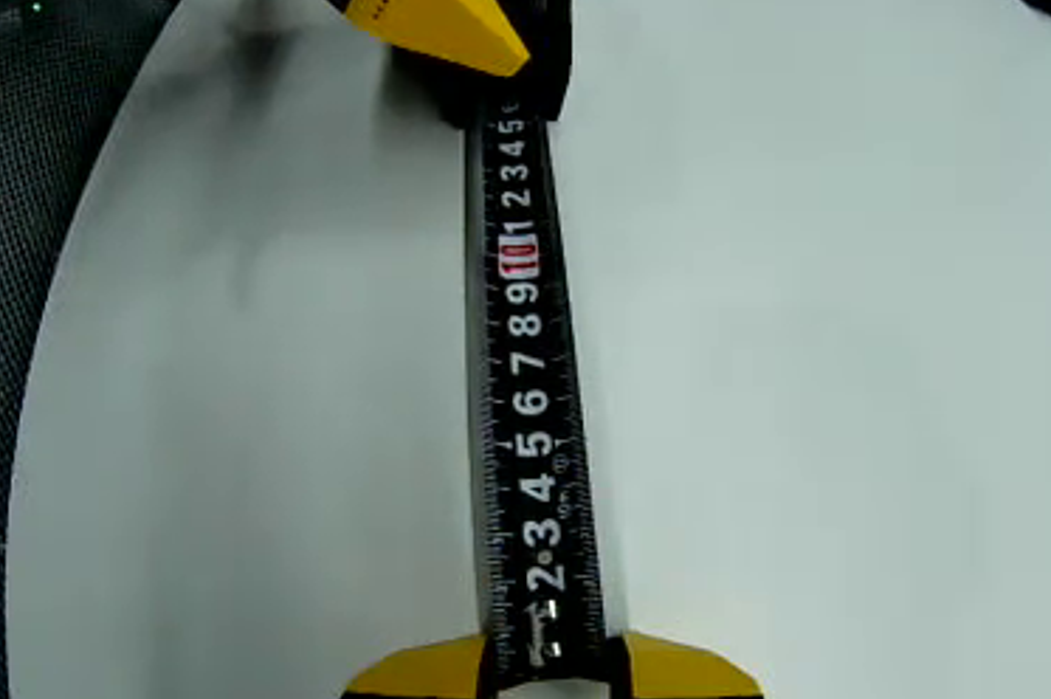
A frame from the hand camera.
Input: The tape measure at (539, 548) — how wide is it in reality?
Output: It's about 2.1 cm across.
